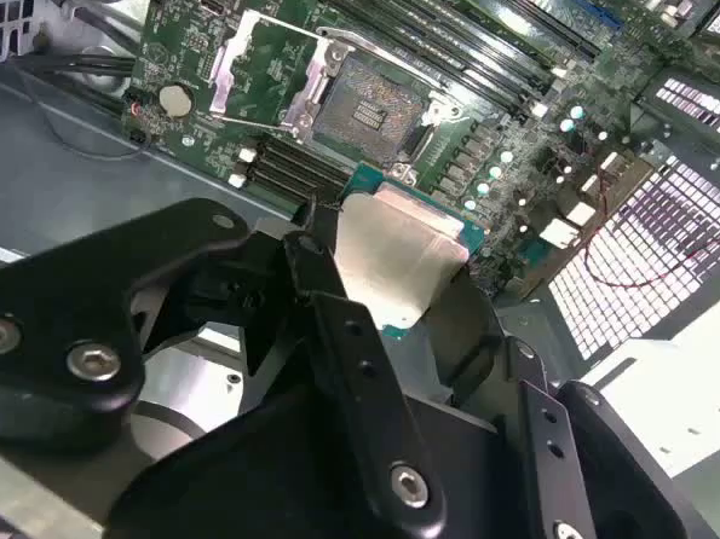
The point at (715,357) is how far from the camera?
45.7 centimeters
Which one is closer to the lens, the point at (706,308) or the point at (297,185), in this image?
The point at (706,308)
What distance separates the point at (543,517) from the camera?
6.7 centimeters
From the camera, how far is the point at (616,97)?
30.1 centimeters
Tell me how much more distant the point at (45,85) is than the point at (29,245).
10.4 centimeters
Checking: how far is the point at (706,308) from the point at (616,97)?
15.4 centimeters
